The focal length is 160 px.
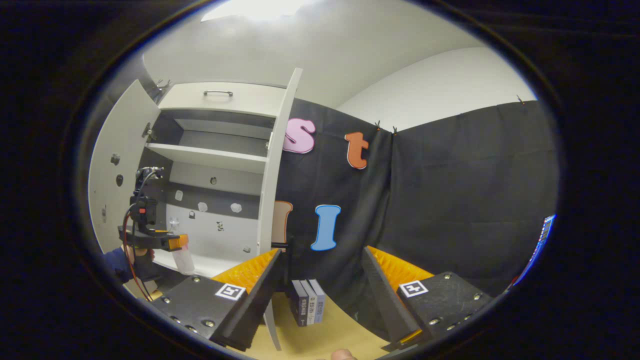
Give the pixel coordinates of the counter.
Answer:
[330, 335]

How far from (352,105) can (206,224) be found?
193.9cm

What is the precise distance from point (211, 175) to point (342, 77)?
1.709 metres

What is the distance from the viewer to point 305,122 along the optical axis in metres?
0.851

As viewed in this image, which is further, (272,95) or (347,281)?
(347,281)

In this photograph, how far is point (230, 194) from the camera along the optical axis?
633 mm

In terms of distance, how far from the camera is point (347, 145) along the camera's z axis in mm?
932

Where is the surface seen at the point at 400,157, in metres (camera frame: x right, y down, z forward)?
(0.534, -0.195, 0.958)

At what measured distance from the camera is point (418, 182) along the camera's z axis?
80.9 centimetres

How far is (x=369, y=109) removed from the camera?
4.693 ft

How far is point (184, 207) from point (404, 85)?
1879 millimetres

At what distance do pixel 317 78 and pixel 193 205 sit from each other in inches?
71.17

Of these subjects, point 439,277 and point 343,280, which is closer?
point 439,277

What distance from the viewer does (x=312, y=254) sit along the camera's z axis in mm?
817

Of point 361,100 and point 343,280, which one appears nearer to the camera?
point 343,280

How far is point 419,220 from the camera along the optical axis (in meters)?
0.748

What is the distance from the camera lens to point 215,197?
1.973ft

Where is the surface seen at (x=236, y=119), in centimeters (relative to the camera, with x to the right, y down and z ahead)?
(-29.2, -25.3, 46.2)
